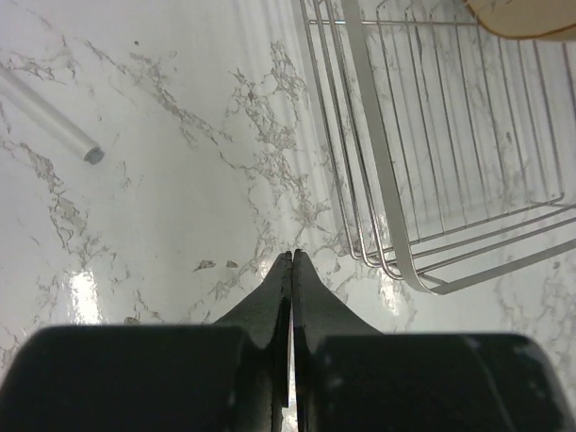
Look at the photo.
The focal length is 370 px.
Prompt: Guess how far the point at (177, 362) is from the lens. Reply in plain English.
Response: 0.032 m, roughly.

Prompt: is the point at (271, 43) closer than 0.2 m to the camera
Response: no

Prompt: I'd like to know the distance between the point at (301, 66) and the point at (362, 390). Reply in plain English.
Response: Roughly 0.320 m in a straight line.

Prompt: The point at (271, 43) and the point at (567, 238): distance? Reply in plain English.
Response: That's roughly 0.413 m.

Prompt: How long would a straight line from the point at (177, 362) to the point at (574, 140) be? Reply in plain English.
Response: About 0.568 m apart.

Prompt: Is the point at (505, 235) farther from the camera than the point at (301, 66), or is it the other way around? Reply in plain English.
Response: The point at (505, 235) sits farther back.

